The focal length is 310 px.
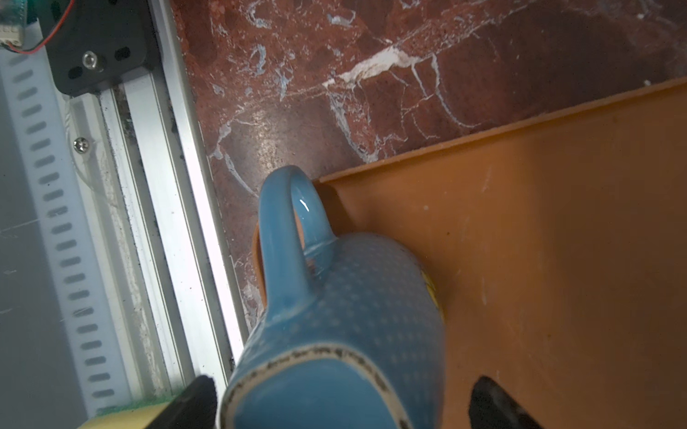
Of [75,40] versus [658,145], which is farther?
[75,40]

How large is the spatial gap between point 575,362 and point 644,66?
0.475 feet

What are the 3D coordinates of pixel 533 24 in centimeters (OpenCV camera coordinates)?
(9.8, -9.2, 16.2)

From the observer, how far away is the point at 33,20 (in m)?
0.20

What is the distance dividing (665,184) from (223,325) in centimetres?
25.4

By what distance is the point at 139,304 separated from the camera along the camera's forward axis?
0.20m

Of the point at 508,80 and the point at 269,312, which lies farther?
the point at 508,80

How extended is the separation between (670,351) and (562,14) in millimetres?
169

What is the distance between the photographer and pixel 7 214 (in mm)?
213

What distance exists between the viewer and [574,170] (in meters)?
0.16

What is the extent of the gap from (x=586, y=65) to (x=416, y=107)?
86 mm

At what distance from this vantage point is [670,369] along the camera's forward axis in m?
0.16

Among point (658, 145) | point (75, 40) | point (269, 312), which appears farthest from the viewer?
point (75, 40)

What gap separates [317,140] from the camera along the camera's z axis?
183 mm

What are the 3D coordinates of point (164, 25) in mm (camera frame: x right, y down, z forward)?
(-111, -110, 191)

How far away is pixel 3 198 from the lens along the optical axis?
0.21m

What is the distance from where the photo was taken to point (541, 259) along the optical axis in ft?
0.55

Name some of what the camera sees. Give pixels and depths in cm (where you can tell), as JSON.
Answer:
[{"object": "rail", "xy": [176, 174], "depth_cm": 19.7}, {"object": "handle", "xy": [286, 230], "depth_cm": 9.6}, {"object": "mug", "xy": [353, 317]}]
